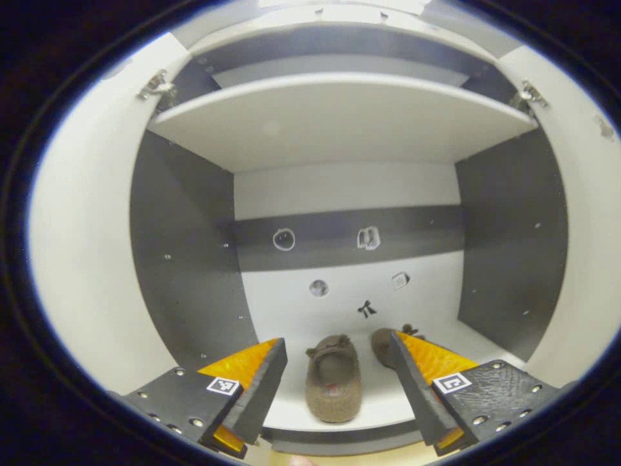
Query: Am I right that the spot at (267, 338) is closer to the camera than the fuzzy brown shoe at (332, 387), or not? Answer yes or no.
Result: No.
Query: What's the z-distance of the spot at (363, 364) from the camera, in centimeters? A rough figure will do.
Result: 33
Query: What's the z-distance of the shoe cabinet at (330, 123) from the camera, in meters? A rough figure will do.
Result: 0.24
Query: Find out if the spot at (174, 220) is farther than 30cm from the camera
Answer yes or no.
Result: No.
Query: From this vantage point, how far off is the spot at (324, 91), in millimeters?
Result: 165
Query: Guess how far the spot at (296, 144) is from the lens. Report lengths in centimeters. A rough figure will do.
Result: 30
